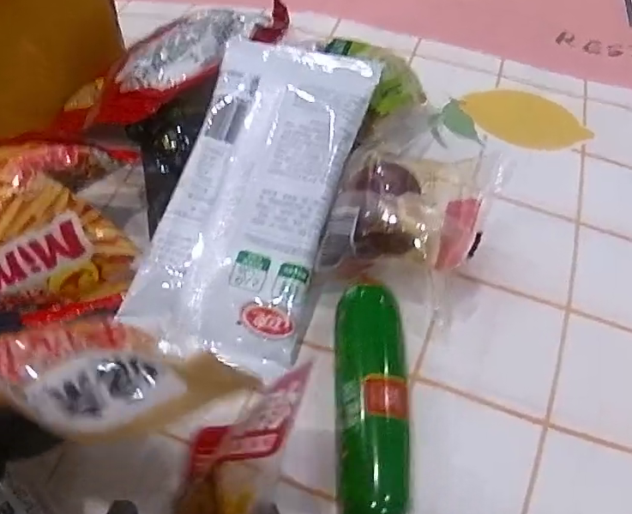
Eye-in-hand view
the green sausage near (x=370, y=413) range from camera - 18.0cm
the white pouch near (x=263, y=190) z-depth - 21.7cm
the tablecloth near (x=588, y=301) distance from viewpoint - 23.1cm
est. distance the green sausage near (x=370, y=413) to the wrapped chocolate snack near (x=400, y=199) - 7.7cm
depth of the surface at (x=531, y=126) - 29.9cm
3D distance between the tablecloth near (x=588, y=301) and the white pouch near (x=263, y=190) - 12.8cm
